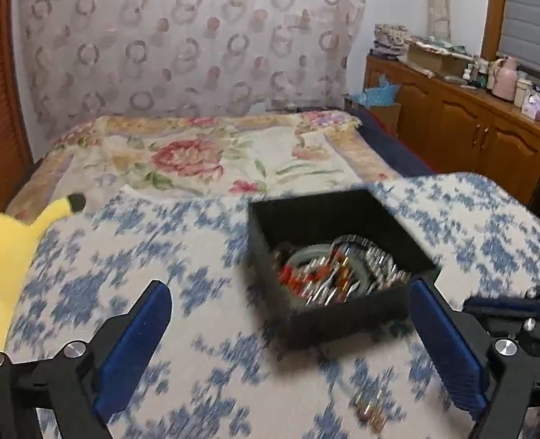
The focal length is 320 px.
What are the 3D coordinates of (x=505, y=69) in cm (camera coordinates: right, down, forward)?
(124.6, -77.8, 121.7)

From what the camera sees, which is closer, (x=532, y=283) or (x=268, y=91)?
(x=532, y=283)

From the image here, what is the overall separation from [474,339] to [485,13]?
2242 millimetres

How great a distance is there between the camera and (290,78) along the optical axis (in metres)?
2.026

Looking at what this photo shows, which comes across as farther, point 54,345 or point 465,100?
point 465,100

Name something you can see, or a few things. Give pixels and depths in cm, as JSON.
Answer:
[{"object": "blue-and-white floral cloth", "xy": [197, 387], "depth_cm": 20.4}, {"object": "black box", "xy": [342, 308], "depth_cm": 20.9}]

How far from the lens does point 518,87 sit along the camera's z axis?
1178mm

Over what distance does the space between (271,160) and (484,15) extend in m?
1.731

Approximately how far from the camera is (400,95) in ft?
5.939

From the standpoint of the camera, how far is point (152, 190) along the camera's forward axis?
90.1 centimetres

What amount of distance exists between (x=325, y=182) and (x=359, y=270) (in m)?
0.753

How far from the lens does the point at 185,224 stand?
35.1 centimetres

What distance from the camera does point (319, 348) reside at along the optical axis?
0.235 metres

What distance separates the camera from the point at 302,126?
1.347 meters

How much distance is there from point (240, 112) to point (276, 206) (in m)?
1.941

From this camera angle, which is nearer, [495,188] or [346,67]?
[495,188]

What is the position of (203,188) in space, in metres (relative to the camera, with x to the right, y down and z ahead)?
(-0.196, -0.090, 0.924)

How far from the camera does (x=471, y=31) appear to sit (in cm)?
151.8
